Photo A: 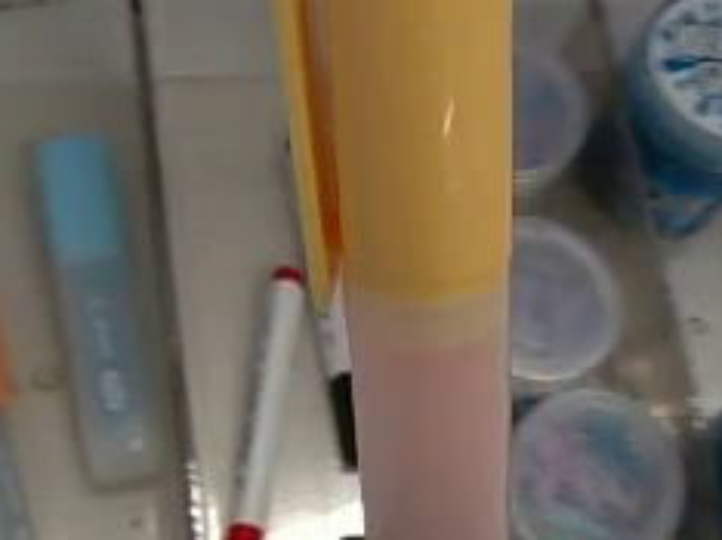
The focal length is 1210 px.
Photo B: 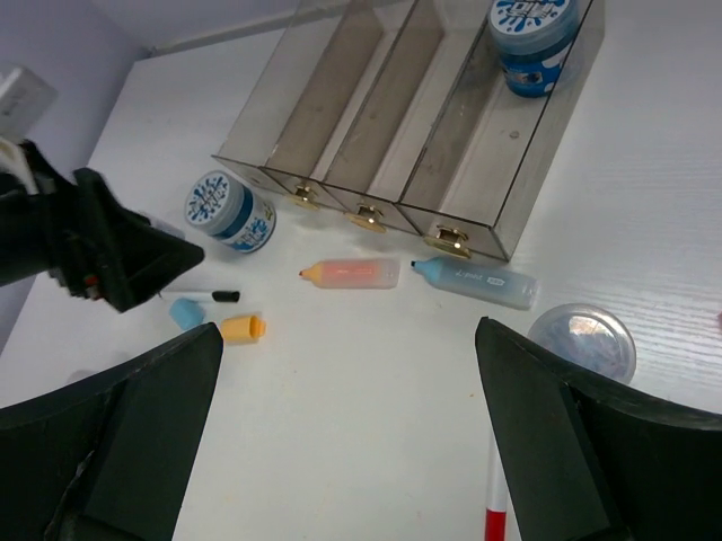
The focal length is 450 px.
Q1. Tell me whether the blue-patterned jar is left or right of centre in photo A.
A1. Right

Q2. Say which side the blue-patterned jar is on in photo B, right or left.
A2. Right

